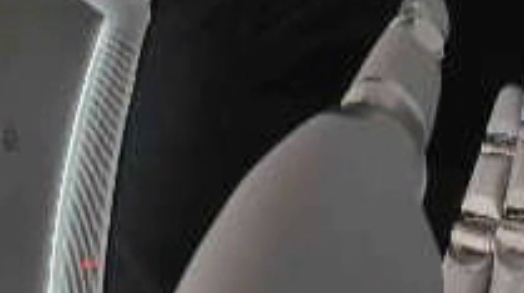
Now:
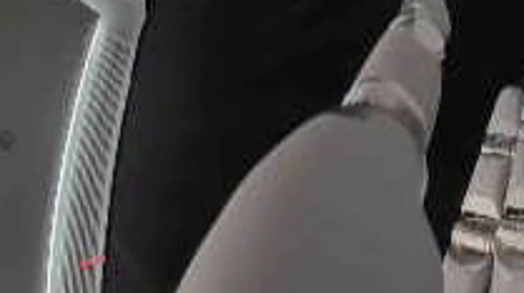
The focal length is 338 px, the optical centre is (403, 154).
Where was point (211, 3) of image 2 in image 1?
[216, 5]
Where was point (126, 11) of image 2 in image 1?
[131, 11]
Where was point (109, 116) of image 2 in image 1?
[112, 115]
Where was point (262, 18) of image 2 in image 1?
[266, 22]
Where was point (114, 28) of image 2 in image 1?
[118, 29]
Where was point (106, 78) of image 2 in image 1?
[111, 76]
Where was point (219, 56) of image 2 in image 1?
[223, 59]
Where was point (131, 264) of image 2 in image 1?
[132, 264]
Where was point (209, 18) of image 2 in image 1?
[213, 20]
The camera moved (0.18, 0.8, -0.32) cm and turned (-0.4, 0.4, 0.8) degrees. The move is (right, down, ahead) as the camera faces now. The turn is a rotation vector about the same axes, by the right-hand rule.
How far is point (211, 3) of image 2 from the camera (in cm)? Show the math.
In image 1: (216, 5)
Lens distortion: too large to triangulate
Depth ≈ 115.7 cm
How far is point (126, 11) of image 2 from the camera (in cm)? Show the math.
In image 1: (131, 11)
Lens distortion: too large to triangulate
Depth ≈ 131.4 cm
